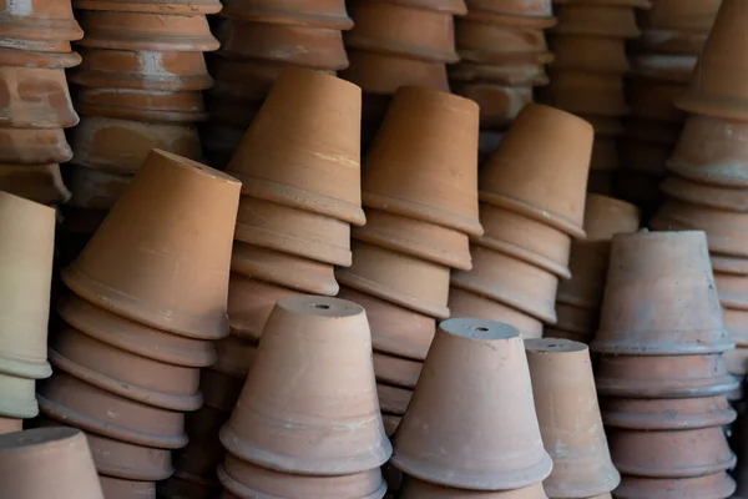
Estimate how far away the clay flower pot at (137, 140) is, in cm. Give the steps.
Edge pixels: (71, 143), (201, 153)
True span ≈ 26.7 cm
Span in pixels = √((201 - 71)² + (153 - 143)²) = 130 px
Focal length ≈ 1170 px
Distance from the camera = focal length · true span / span in pixels = 1170 · 26.7 / 130 = 240.3 cm
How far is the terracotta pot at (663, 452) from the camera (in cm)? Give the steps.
Edge pixels: (610, 453), (732, 451)
True span ≈ 26.4 cm
Span in pixels = √((732 - 610)² + (453 - 451)²) = 122 px
Distance from the camera = focal length · true span / span in pixels = 1170 · 26.4 / 122 = 253.2 cm
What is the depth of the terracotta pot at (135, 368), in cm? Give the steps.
Edge pixels: (51, 346), (201, 396)
True span ≈ 28.1 cm
Span in pixels = √((201 - 51)² + (396 - 346)²) = 158 px
Distance from the camera = focal length · true span / span in pixels = 1170 · 28.1 / 158 = 208.1 cm
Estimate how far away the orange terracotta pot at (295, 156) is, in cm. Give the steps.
Edge pixels: (295, 68), (295, 207)
True span ≈ 26.8 cm
Span in pixels = 207 - 68 = 139 px
Distance from the camera = focal length · true span / span in pixels = 1170 · 26.8 / 139 = 225.6 cm
